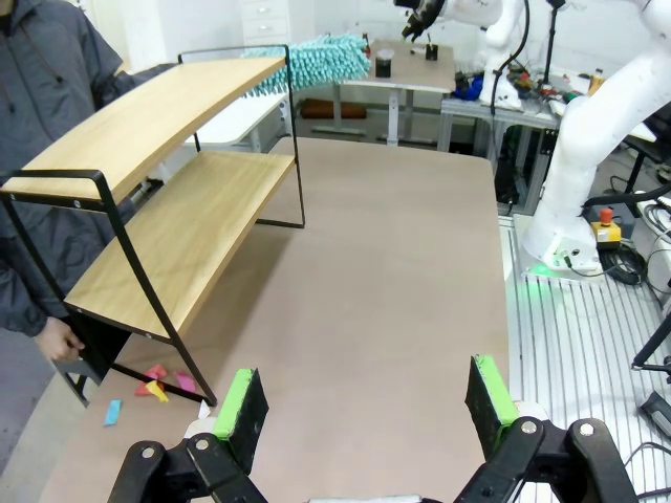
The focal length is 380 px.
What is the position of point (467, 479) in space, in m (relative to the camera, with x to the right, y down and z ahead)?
(0.158, 0.272, 0.395)

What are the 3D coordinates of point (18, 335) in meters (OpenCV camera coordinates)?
(-1.800, 0.436, 1.556)

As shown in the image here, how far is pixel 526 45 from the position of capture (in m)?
2.34

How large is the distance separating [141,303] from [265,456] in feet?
0.80

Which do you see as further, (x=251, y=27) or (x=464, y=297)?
(x=251, y=27)

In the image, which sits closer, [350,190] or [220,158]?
[220,158]

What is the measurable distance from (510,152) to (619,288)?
1.80 meters

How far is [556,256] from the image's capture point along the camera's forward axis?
2.684ft

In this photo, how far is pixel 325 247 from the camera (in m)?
0.71

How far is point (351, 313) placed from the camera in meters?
0.60

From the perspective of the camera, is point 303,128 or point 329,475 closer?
point 329,475

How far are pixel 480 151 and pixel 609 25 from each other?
1832 mm

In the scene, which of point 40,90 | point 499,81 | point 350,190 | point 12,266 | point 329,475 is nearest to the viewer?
point 329,475

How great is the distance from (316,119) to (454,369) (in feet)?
11.50

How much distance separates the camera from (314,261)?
68.9 cm

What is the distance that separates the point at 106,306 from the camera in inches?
15.93

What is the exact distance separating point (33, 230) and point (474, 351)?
771 mm

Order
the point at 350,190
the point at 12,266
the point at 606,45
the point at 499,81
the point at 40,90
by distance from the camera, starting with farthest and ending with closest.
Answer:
the point at 606,45 → the point at 499,81 → the point at 350,190 → the point at 12,266 → the point at 40,90

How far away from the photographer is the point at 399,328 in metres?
0.57

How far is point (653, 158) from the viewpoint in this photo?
1849 mm

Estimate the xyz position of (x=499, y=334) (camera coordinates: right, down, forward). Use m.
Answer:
(0.251, 0.119, 0.550)

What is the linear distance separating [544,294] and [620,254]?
31.6 cm

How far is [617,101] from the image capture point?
516 mm
